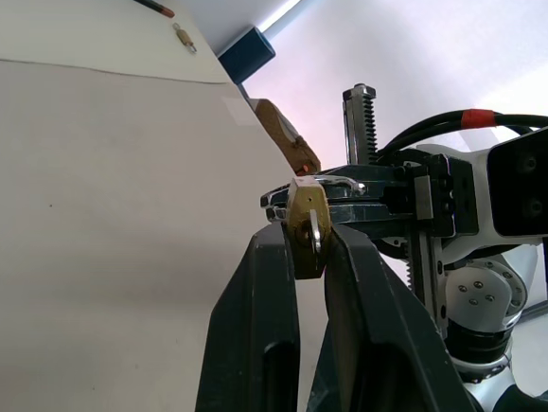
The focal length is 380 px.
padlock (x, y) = (305, 219)
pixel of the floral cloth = No floral cloth in this image.
